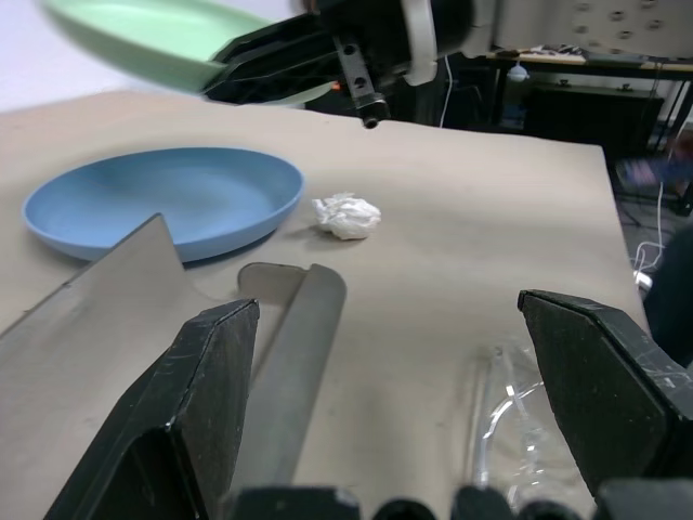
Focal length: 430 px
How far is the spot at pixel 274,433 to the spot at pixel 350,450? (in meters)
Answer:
0.03 meters or so.
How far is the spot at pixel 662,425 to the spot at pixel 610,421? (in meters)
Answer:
0.01 meters or so.
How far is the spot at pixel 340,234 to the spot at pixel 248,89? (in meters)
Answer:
0.12 meters or so.
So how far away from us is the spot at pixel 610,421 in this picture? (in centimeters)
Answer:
Maybe 7 centimeters.
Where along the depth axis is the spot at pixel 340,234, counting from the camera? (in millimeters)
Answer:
It's 300 millimeters away.
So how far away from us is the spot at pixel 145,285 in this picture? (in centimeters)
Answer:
I'd say 20 centimeters.
